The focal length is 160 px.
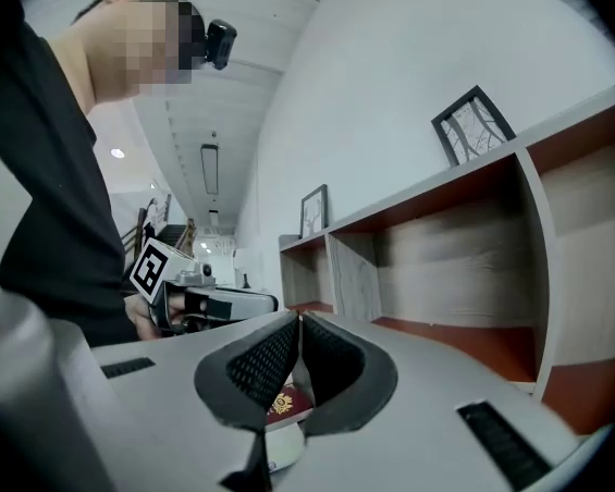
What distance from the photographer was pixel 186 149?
5.440ft

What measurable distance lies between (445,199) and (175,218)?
6.080 m

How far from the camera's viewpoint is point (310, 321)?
0.318 ft

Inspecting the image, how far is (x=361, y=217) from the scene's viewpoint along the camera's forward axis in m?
0.246

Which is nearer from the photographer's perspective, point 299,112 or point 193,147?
point 299,112

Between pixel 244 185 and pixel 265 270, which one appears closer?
pixel 265 270

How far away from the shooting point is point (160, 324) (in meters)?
0.136

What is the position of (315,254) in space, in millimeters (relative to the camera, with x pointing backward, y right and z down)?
(-624, 29, 31)

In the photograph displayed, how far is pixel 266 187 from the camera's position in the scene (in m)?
1.295

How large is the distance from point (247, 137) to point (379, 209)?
2188 mm

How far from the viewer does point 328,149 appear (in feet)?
1.735

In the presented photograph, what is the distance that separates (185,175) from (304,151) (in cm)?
257.1

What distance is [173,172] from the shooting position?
1885 mm

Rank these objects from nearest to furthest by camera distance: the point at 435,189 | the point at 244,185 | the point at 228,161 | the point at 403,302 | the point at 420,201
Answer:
the point at 435,189 → the point at 420,201 → the point at 403,302 → the point at 228,161 → the point at 244,185

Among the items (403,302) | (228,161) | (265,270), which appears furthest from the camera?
(228,161)

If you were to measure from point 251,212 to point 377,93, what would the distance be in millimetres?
1819

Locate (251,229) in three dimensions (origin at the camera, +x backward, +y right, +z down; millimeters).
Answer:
(-1921, -676, -202)

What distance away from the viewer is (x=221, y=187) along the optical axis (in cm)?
273.3

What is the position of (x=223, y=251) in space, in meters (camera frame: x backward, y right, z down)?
(-4.375, -2.394, 0.194)

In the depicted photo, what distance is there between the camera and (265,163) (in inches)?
53.96

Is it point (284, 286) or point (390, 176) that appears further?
point (284, 286)

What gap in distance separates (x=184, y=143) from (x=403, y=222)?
248.0 cm

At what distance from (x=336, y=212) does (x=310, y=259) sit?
225mm
